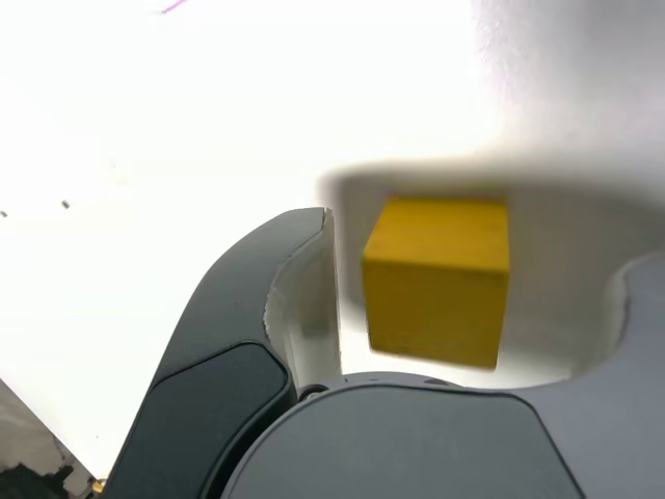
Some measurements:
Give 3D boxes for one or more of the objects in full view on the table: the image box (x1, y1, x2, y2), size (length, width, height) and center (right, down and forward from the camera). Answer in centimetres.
yellow cube: [363, 199, 509, 368], [4.0, 3.9, 3.8], [3.6, 0.8, 13.8] cm

